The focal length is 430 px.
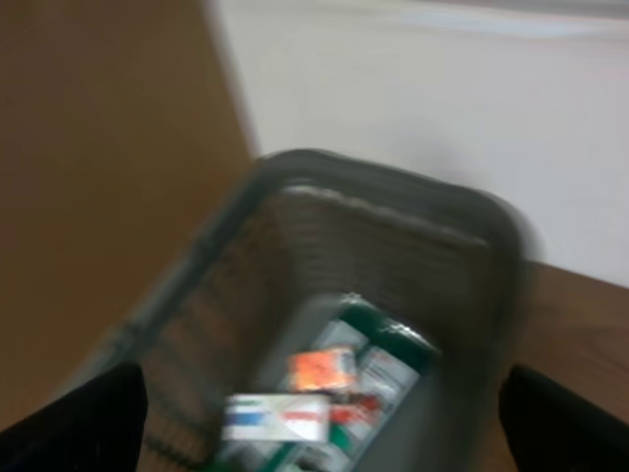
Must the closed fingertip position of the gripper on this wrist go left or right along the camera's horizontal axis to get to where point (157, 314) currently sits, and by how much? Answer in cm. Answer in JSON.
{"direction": "left", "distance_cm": 14.4}

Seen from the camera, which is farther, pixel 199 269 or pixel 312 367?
pixel 312 367

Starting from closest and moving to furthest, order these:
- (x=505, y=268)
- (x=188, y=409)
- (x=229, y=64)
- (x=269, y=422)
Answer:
1. (x=505, y=268)
2. (x=188, y=409)
3. (x=269, y=422)
4. (x=229, y=64)

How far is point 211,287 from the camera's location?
44.7 centimetres

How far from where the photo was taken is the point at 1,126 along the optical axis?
43.2cm

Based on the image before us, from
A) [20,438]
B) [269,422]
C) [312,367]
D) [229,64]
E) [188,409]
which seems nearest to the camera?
[20,438]

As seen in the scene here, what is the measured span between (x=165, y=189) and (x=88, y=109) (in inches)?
6.50

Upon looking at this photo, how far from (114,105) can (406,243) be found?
0.398 m

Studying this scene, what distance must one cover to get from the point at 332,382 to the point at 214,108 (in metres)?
0.453

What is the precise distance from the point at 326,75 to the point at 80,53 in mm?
309

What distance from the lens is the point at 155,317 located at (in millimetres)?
390

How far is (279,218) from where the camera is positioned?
519 millimetres

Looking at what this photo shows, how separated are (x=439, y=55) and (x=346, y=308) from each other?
1.171 feet

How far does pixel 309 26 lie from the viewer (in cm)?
56.2

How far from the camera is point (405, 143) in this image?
2.043 ft

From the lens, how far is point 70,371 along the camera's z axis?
580mm

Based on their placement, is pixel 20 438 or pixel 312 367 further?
pixel 312 367

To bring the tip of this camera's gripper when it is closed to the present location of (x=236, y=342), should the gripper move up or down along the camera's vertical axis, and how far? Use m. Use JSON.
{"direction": "down", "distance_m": 0.095}

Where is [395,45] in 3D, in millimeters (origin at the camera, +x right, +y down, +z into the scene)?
(99, -234, 519)

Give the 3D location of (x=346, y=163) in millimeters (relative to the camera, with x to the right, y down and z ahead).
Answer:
(35, -80, 470)

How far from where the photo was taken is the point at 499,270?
1.334 ft

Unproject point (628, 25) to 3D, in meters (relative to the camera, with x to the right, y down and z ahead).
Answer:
(0.294, -0.197, 0.390)

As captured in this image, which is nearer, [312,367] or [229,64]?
[312,367]

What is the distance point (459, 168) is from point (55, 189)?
52.2cm

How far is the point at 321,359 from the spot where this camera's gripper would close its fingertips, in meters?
0.480

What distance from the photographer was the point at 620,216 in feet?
1.749

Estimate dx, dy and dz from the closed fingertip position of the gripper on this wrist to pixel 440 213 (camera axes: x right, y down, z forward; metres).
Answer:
(0.130, -0.057, 0.342)
